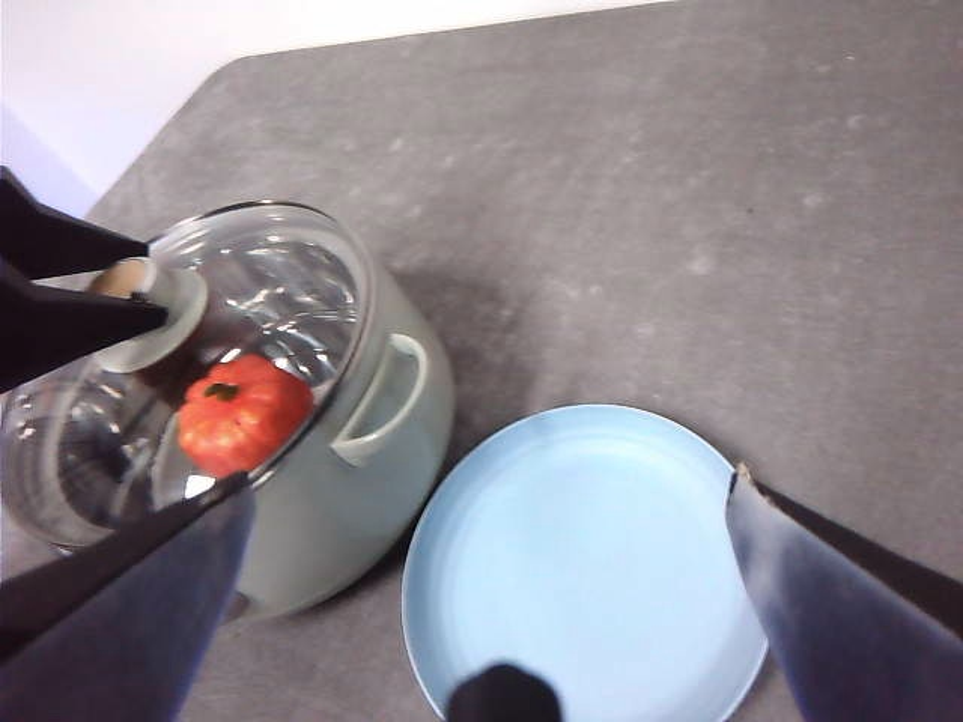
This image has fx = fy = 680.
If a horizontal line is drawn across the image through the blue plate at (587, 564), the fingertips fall above it.
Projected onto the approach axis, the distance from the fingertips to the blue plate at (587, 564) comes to 0.20 m.
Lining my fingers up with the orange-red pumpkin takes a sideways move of 0.15 m left.
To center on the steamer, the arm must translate left.
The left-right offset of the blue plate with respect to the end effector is 0.05 m right.
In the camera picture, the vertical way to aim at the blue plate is down.
